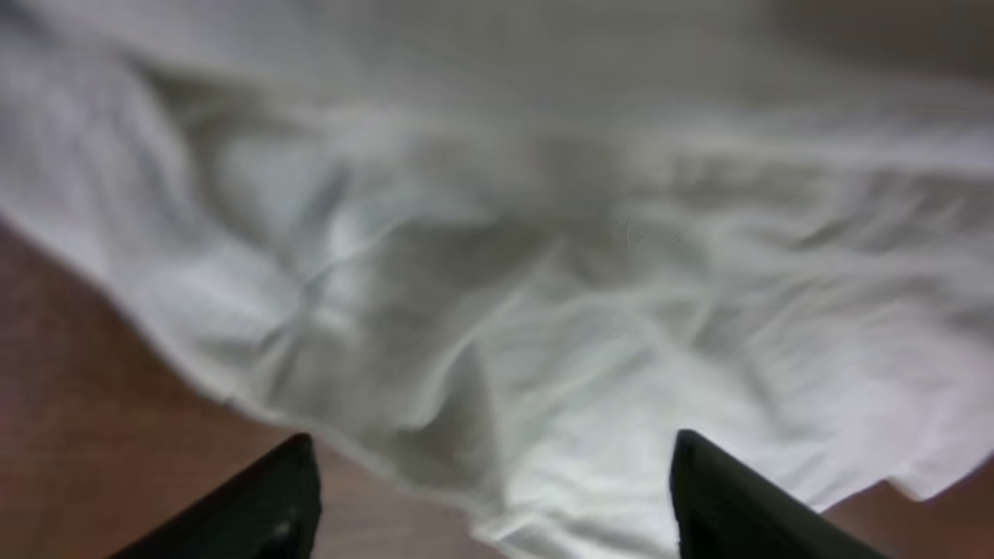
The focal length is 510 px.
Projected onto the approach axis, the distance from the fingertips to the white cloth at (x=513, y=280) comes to 1.9 cm.
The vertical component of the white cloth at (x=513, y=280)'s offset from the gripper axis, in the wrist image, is 2.8 cm up.
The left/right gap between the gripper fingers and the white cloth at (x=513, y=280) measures 0.4 cm right.
